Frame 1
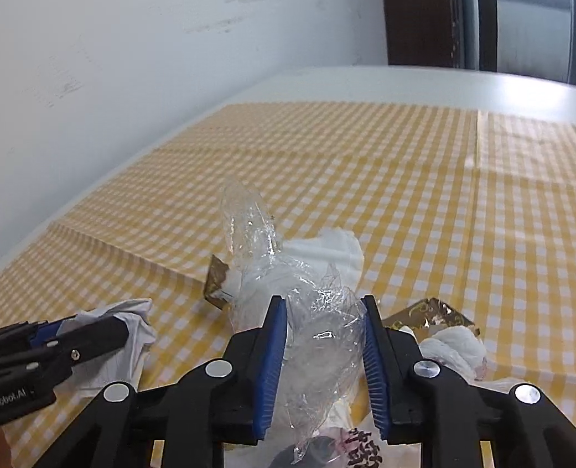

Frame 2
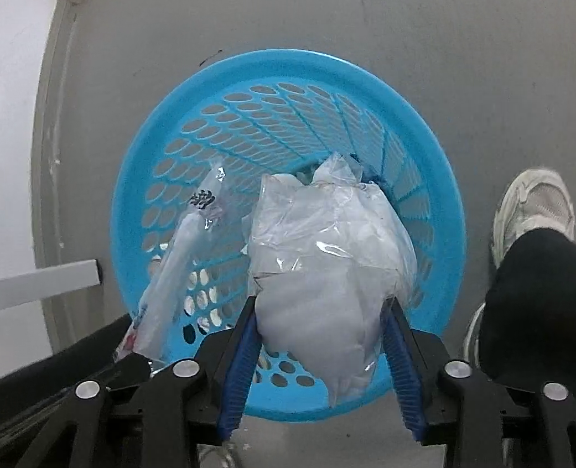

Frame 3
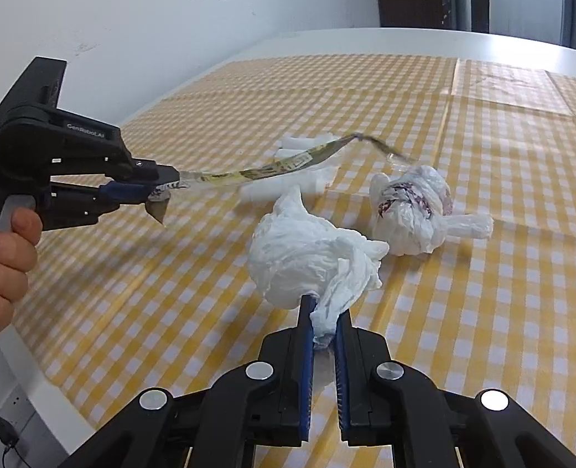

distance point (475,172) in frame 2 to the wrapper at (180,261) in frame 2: 37.5 cm
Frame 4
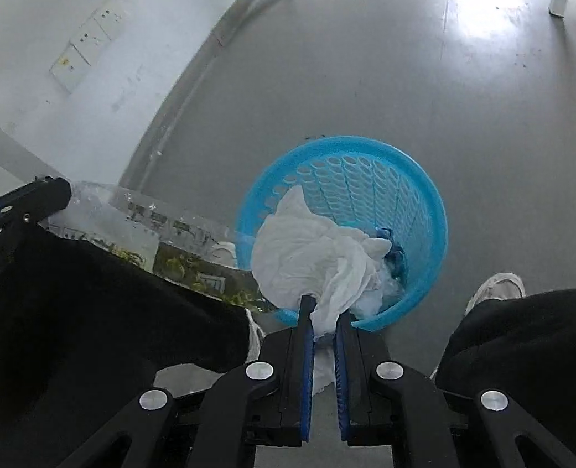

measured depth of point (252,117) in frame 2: 29.9 cm
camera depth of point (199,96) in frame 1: 83.6 cm
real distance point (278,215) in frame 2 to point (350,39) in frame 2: 42.7 cm
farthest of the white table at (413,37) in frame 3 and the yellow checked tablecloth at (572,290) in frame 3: The white table
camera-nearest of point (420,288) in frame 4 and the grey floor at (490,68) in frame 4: Point (420,288) in frame 4
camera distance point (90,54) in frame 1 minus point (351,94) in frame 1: -16.5 cm
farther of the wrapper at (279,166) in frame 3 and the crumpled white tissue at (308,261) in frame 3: The wrapper
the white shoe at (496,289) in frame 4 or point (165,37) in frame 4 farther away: Point (165,37) in frame 4
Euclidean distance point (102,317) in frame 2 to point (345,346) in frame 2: 69.5 cm
